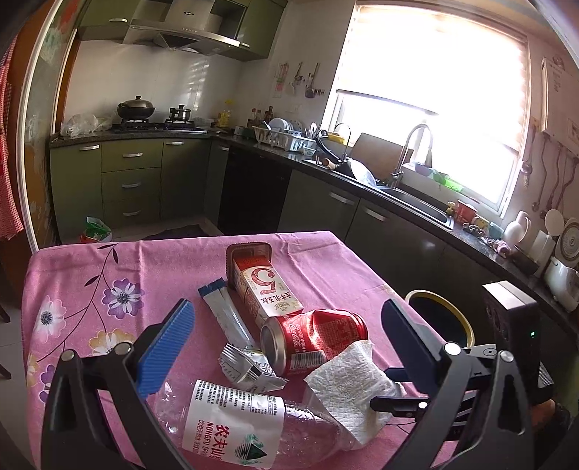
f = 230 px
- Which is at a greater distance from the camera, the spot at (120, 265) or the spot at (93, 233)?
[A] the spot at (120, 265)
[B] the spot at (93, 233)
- B
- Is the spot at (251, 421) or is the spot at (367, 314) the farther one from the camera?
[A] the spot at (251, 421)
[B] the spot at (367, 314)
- B
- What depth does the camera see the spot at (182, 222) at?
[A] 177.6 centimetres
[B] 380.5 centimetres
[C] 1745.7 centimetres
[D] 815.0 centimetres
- A
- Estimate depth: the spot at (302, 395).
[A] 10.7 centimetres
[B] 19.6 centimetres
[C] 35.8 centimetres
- B
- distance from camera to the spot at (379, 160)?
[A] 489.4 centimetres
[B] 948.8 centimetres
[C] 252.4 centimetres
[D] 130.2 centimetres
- D
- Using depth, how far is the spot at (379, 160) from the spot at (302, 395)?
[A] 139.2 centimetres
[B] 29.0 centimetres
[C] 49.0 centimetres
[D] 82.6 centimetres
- A
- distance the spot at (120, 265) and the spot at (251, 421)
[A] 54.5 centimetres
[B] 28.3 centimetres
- B
